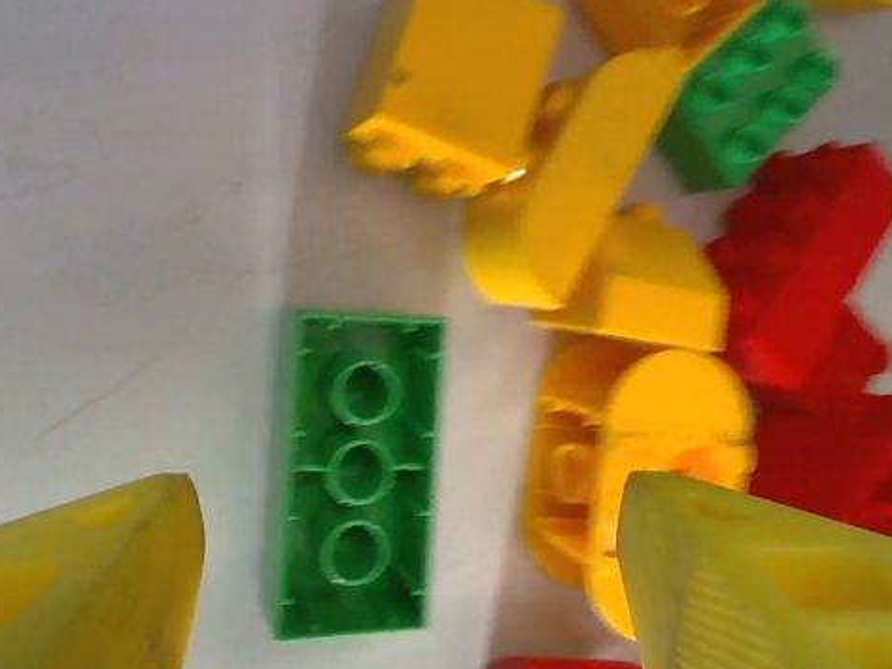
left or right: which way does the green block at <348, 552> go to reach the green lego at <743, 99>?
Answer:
Right
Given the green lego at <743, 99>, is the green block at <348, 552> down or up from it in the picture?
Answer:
Down
